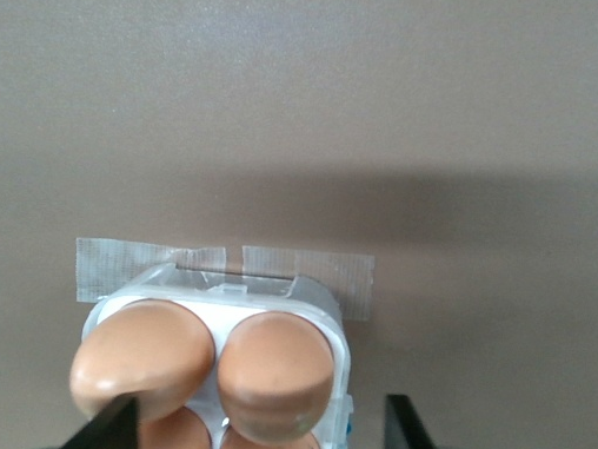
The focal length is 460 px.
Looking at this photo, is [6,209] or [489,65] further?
[6,209]

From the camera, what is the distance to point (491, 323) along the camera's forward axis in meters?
0.200

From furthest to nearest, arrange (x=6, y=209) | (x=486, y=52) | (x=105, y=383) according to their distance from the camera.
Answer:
(x=6, y=209)
(x=486, y=52)
(x=105, y=383)

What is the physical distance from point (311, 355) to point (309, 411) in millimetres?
18

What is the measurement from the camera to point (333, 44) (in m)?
0.175

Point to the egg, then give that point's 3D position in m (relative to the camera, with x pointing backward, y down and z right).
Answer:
(144,358), at (-0.148, 0.044, -0.051)

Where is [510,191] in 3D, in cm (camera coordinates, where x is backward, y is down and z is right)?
(-18.6, -1.3, 8.6)

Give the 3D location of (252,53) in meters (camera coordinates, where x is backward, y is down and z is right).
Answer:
(-0.177, -0.066, -0.018)

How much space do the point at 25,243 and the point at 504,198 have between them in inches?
8.12

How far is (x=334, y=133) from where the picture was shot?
0.183 metres

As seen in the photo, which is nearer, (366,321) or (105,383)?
(105,383)

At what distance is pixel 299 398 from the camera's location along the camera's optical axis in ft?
0.483

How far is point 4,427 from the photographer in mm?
223

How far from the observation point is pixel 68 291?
0.204m

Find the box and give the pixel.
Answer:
[332, 311]

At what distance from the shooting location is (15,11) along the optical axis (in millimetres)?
177

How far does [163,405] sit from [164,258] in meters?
0.068

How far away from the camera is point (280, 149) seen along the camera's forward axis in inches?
7.30

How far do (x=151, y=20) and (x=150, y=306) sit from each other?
0.109 m
